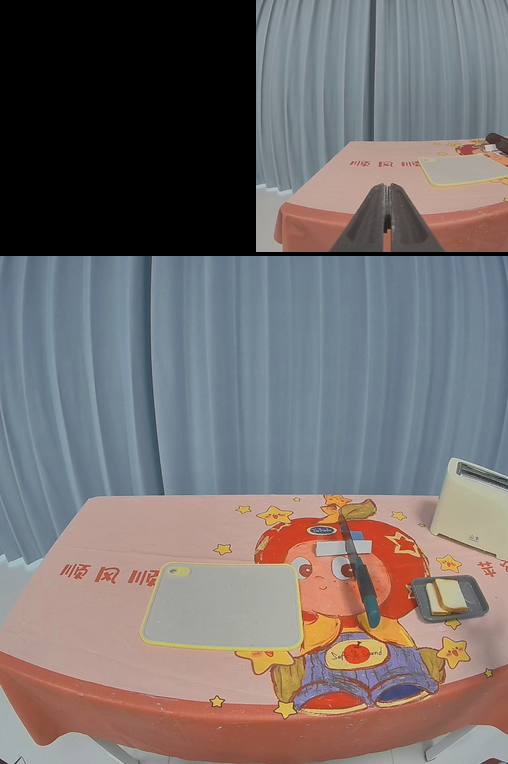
If I'm looking through this camera, how far away is the spot at column 350, row 79? Measure in cm.
~124 centimetres.

What's the distance between the spot at column 262, row 194 and the spot at column 408, row 6? Measure in cm.
~250 centimetres.

Roughly how far is the spot at column 444, row 118 from the spot at column 336, row 22 in the actual scene? Measure in cm.
~138 centimetres.

Need depth of the spot at column 343, row 59 from the camera. Measure in cm.
~121 centimetres.

Please tell me the depth of the spot at column 336, row 22 as seen from the camera. Measure in cm.
~120 centimetres.

